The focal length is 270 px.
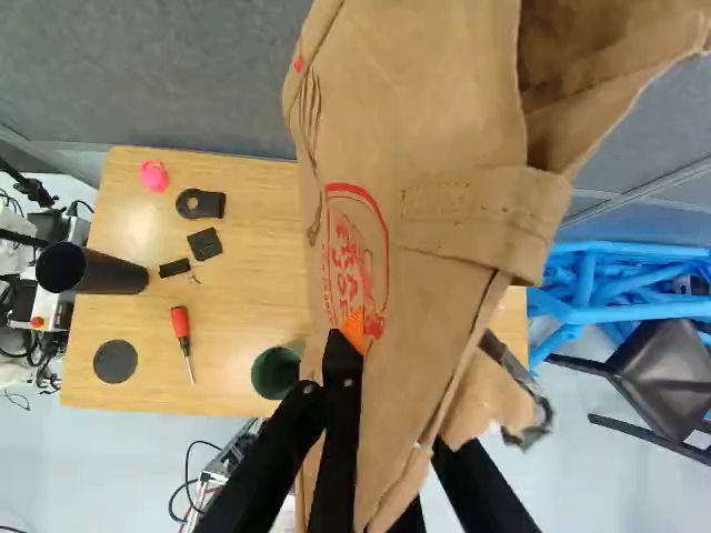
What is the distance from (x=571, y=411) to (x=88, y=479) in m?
2.324

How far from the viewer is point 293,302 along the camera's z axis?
625mm

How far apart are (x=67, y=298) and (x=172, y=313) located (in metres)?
0.544

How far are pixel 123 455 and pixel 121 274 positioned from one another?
1.212 m

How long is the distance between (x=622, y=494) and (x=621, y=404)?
1.434 feet

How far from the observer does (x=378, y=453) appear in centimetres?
9.4

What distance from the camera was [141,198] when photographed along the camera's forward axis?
2.054 feet

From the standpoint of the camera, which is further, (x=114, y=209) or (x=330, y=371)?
(x=114, y=209)

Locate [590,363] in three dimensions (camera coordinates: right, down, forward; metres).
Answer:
(0.909, 0.348, 1.061)

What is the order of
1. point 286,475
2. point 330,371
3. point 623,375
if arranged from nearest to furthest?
point 286,475
point 330,371
point 623,375

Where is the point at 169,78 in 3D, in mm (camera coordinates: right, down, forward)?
(-358, -365, 474)

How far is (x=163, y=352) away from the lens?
587 mm

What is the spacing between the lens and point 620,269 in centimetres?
127.3

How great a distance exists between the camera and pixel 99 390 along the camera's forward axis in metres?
0.565

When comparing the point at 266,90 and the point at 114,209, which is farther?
the point at 114,209

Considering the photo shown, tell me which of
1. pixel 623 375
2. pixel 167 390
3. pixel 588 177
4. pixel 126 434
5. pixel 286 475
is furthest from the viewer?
pixel 126 434

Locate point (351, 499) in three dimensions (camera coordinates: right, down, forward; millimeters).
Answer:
(-4, 72, 85)

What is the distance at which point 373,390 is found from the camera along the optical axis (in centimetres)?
10.8

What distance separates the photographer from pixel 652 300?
1.248m

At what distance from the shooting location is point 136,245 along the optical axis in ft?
2.004

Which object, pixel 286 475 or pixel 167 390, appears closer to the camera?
pixel 286 475

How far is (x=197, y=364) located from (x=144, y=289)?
8.33 inches

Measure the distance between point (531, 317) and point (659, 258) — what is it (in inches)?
25.92
